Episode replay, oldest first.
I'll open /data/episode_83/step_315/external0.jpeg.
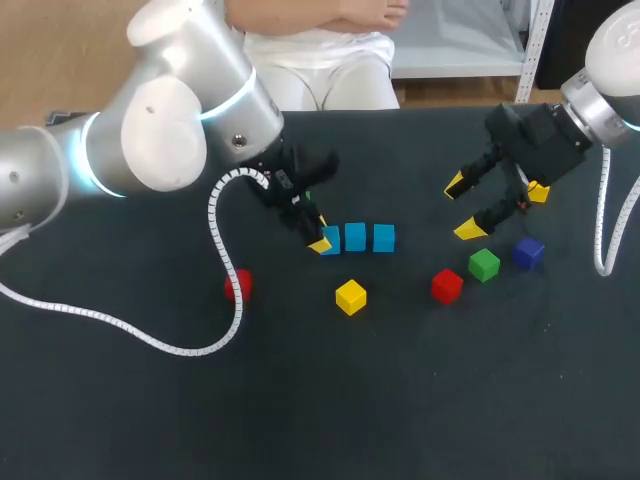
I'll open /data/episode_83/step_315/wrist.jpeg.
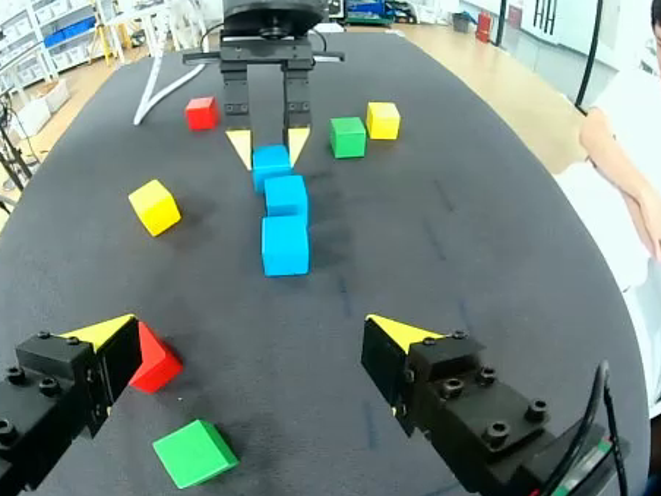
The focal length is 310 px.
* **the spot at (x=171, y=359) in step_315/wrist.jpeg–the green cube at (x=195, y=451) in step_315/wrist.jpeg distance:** 6.1cm
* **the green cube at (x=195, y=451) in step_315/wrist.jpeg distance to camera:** 11.7cm
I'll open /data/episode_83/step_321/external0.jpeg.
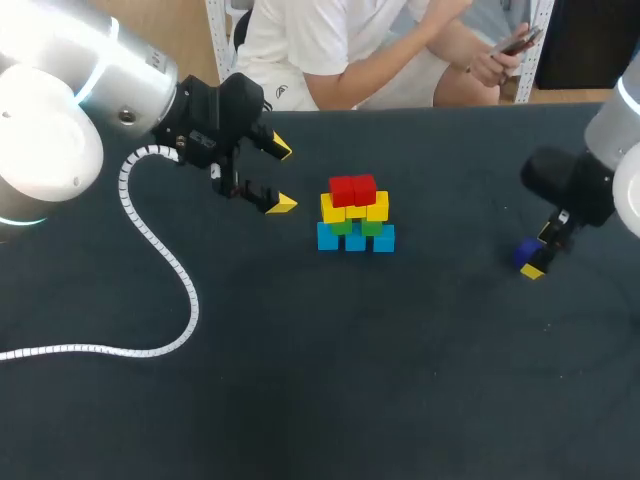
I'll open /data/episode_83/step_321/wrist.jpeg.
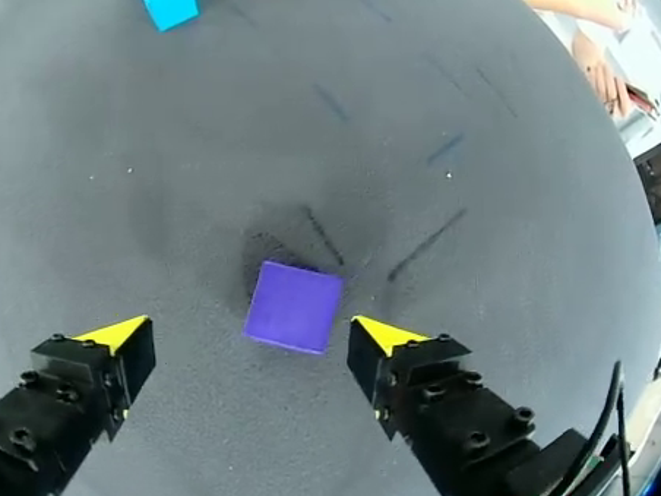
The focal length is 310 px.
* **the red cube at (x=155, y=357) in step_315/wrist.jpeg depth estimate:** 14.4cm
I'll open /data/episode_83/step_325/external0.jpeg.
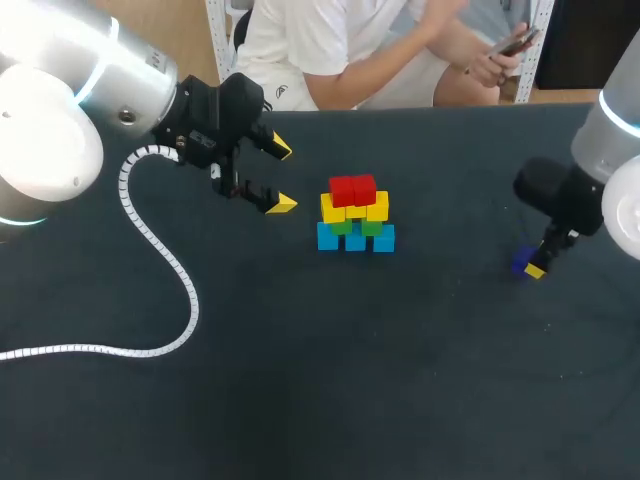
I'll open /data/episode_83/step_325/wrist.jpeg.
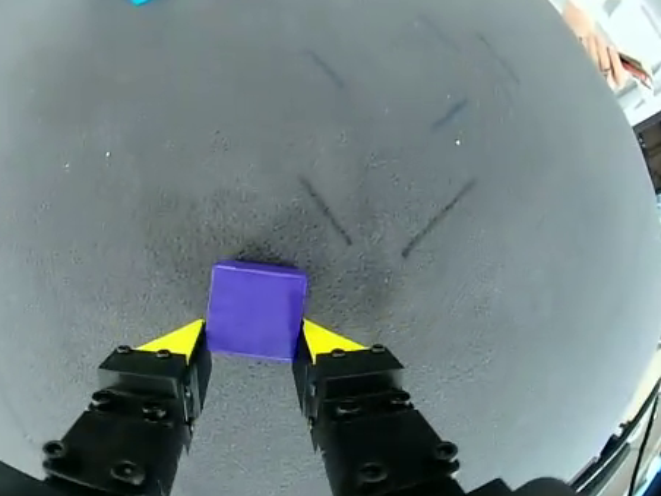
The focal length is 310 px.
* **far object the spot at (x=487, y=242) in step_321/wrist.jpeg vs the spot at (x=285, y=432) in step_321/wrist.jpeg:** The spot at (x=487, y=242) in step_321/wrist.jpeg
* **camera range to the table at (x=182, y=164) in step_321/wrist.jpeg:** 13.8cm
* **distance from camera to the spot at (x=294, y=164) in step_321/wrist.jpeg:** 14.6cm
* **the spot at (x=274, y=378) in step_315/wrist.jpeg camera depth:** 17.4cm
